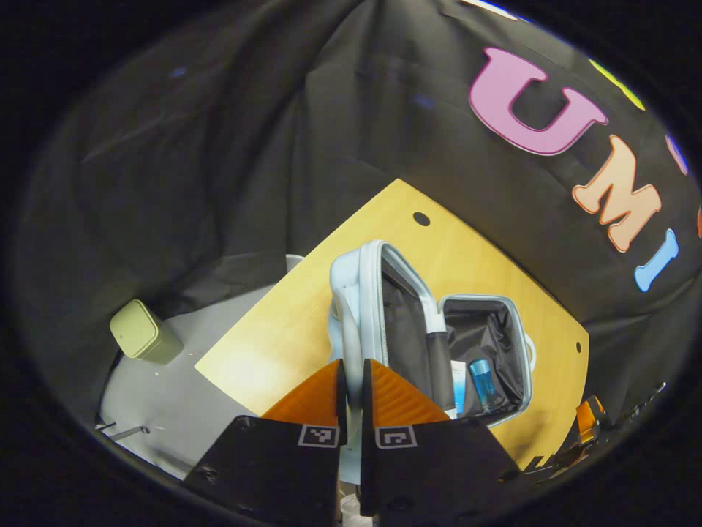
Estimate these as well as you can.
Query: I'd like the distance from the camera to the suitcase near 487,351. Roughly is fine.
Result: That's 16 inches.
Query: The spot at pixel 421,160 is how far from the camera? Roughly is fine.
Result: Roughly 24 inches from the viewpoint.
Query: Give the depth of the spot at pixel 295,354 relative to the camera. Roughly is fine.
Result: That's 12 inches.
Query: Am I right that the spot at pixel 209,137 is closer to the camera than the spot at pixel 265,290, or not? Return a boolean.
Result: true
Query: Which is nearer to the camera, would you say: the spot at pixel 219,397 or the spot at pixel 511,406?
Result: the spot at pixel 511,406
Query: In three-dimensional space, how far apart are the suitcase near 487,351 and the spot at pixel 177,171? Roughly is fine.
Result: Close to 33 inches.
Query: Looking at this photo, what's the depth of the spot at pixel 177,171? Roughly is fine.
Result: It's about 16 inches away.
